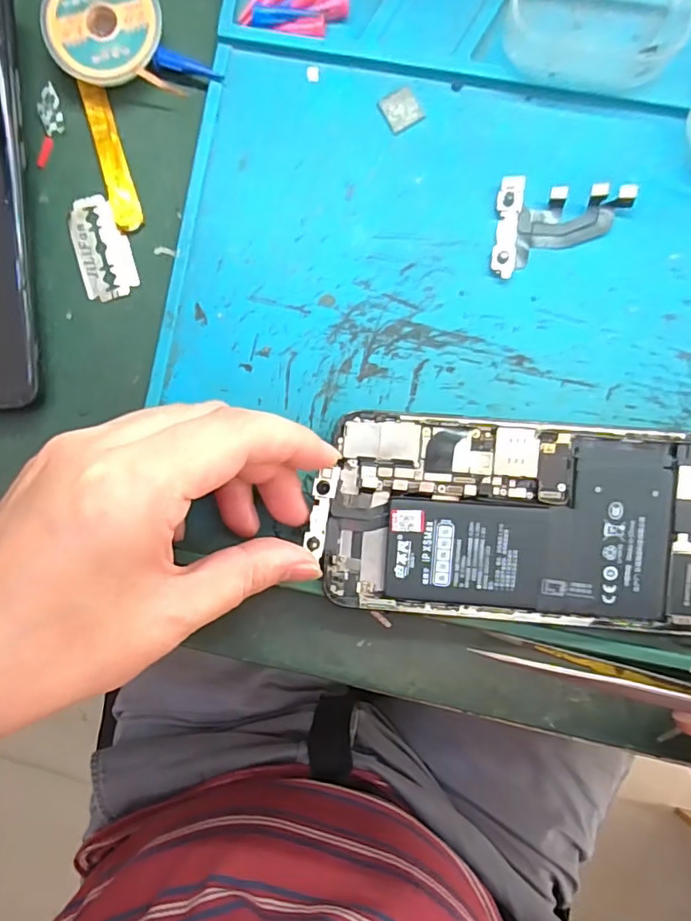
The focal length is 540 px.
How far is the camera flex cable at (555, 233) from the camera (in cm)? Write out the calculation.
Edge pixels: (494, 203), (634, 203)
Actual size ≈ 5.4 cm
Size in the image = 634 - 494 = 140 px
Depth = focal length · actual size / size in the image = 540 · 5.4 / 140 = 20.8 cm
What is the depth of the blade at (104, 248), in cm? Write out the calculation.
Edge pixels: (87, 197), (117, 300)
Actual size ≈ 4.4 cm
Size in the image = √((117 - 87)² + (300 - 197)²) = 107 px
Depth = focal length · actual size / size in the image = 540 · 4.4 / 107 = 22.2 cm
